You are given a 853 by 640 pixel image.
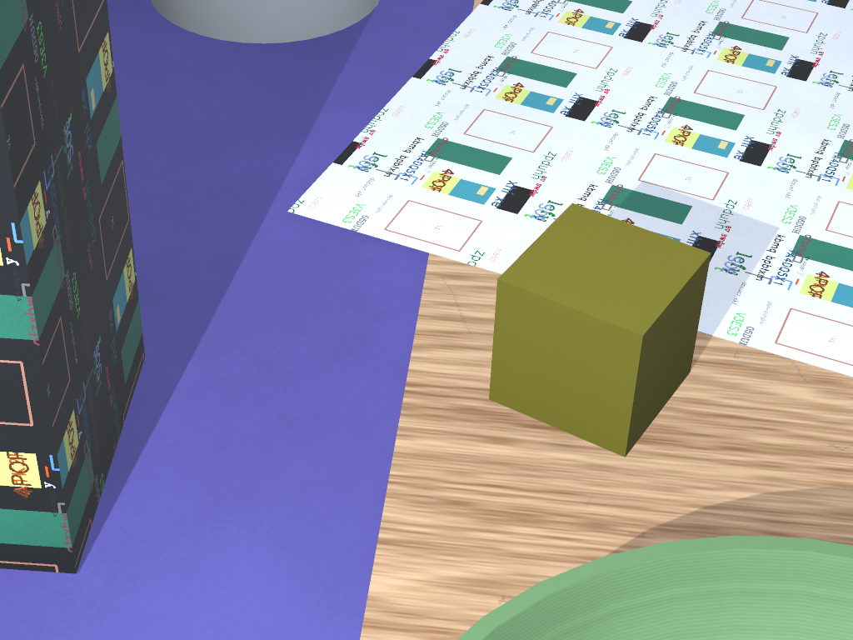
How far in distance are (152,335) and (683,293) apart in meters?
0.124

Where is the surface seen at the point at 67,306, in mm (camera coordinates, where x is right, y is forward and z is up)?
(-66, 295, 3)

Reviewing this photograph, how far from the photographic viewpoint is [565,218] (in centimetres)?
35.4

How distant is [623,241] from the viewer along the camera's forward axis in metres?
0.348

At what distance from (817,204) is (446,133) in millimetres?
103

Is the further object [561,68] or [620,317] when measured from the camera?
[561,68]

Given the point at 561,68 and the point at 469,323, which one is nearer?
the point at 469,323

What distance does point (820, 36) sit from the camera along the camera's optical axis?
0.493 meters

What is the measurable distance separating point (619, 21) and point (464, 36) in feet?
0.164

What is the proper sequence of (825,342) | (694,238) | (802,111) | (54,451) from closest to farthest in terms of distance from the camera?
1. (54,451)
2. (825,342)
3. (694,238)
4. (802,111)

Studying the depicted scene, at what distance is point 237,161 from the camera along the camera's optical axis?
0.432 meters

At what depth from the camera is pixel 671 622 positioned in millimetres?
273

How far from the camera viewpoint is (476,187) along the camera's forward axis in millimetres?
423

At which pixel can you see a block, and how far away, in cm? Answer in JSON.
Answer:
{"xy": [596, 327], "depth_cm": 32.8}

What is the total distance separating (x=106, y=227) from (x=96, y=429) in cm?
4.1

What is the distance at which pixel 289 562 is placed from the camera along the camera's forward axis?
0.320m

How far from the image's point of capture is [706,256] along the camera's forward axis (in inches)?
13.57

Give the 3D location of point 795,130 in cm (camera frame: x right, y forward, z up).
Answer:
(10.4, 45.0, 5.3)
